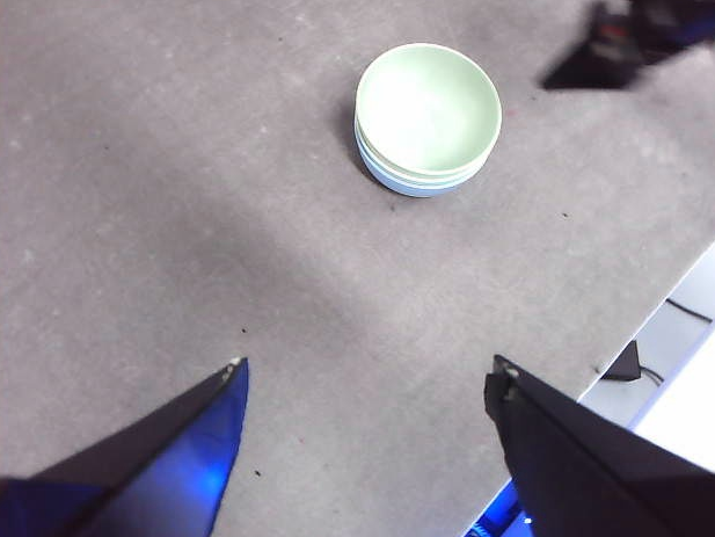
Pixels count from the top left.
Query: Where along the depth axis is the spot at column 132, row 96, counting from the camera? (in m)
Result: 0.57 metres or so.
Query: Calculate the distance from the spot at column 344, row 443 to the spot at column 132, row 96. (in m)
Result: Approximately 0.42 metres.
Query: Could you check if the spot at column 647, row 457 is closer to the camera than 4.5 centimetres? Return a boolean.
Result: False
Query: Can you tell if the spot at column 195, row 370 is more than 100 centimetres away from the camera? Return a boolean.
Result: False
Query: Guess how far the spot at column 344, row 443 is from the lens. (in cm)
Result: Somewhere near 46 centimetres.
